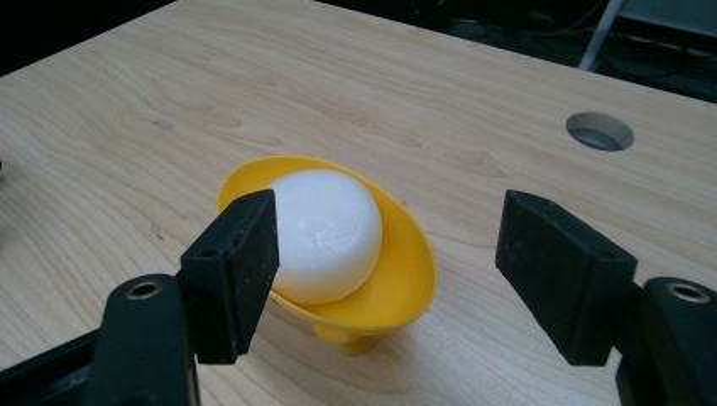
Give me the range from the camera to the tabletop at [127, 127]. Reply in plain English. Approximately 13.0 in.
When you look at this photo, can you tell me which of the two, the ball at [327, 232] or the spot at [93, 219], is positioned farther away from the camera that took it? Reply in plain English. Farther: the spot at [93, 219]
Camera-to-cup at [398, 286] range? Reply in plain English. It's 6.8 in away.
Estimate the distance between the camera and the spot at [565, 58]. Reply in plain English. The camera is 58.2 in from the spot at [565, 58].
I wonder if the spot at [672, 100] is further away from the camera than the spot at [689, 273]. yes
What's the camera's distance to the spot at [641, 34]? Reply in plain English. Approximately 64.0 in.
Depth check: which is nearer the camera, the spot at [533, 264] or the spot at [31, 171]? Reply in plain English. The nearer one is the spot at [533, 264].
Distance, the spot at [533, 264] to the ball at [327, 232]? Reply in plain English. Roughly 3.8 in in a straight line.
